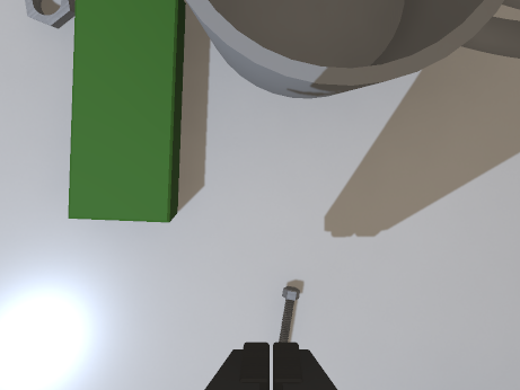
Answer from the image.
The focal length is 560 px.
gripper tip distance to the bolt - 0.043m
in-plane offset from the gripper's centerline to the block - 0.041m left, then 0.060m up
tip-to-pixel (305, 111) offset - 0.011m right, then 0.059m up, then 0.045m forward
in-hand camera vertical offset from the tool axis to pixel (274, 161) - 0.043m up
side shift to align with pixel (274, 161) - 0.001m right
